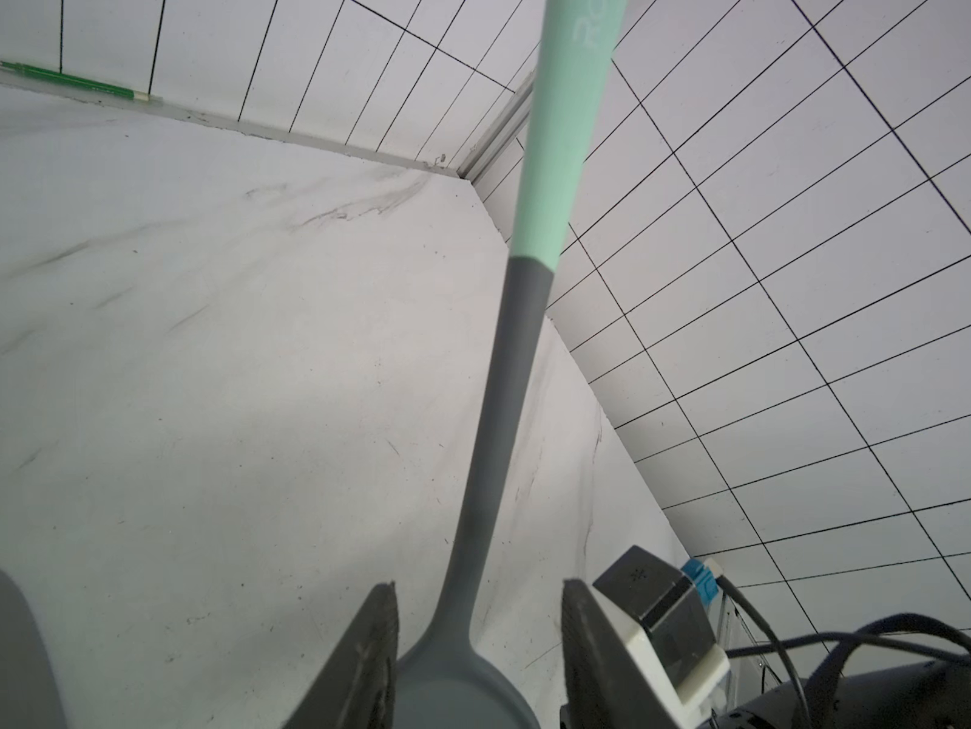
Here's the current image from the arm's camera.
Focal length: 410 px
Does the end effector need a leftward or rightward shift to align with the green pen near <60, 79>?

Left.

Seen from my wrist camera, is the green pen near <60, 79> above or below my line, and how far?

Up: 12.7 centimeters.

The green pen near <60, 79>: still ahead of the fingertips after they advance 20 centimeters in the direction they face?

Yes.

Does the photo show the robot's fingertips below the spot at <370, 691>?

No.

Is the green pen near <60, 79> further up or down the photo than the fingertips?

Up.

